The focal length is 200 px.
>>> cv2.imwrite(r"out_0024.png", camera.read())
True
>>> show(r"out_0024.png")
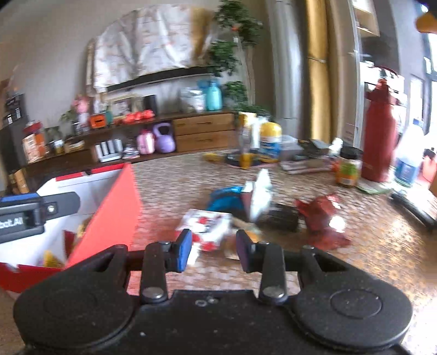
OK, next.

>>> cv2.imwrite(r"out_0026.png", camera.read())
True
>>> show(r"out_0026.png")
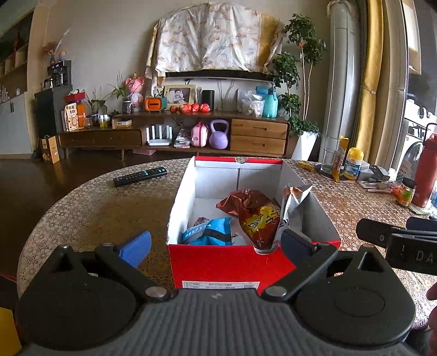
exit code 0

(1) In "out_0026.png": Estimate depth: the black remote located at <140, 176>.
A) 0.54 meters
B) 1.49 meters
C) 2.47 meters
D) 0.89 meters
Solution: A
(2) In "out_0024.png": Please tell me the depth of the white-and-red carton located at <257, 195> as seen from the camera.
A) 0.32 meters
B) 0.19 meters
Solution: A
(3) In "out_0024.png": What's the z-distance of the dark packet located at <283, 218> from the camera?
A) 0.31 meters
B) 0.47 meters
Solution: A
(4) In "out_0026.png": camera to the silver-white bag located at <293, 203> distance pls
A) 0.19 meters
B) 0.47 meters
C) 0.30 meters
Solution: C
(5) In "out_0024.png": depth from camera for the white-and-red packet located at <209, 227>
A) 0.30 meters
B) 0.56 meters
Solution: A
